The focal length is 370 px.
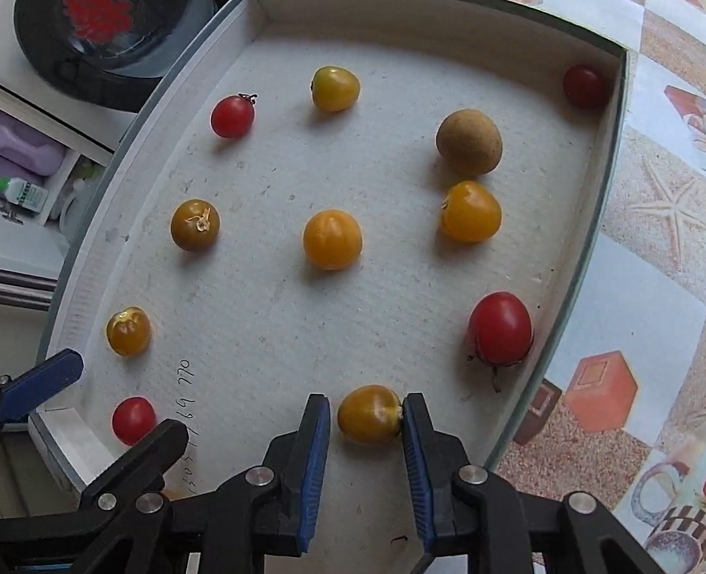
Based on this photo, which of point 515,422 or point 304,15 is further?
point 304,15

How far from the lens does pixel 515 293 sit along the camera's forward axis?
123mm

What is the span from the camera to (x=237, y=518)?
60mm

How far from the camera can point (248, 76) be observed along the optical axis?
0.180 meters

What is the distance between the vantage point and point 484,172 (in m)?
0.126

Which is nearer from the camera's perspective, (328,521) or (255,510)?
(255,510)

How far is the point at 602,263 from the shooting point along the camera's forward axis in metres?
0.118

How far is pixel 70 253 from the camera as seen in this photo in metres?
0.152

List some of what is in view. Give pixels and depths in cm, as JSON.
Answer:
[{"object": "dark red tomato", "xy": [584, 84], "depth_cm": 11.6}, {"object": "tiled-pattern tablecloth", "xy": [671, 277], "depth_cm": 10.7}, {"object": "larger red tomato", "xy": [500, 327], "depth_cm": 10.5}, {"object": "yellow tomato", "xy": [369, 414], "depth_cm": 11.2}]

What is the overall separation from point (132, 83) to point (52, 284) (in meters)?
0.449

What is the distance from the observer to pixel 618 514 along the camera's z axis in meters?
0.095

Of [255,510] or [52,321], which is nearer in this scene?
[255,510]

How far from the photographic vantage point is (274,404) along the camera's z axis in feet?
0.448

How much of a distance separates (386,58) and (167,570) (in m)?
0.208

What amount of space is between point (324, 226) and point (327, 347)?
44mm

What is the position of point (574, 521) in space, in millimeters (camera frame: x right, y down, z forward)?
(45, 47, 53)

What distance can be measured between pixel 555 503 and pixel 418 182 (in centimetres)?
12.0

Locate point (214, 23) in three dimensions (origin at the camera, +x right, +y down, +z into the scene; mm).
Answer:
(-80, -153, 160)
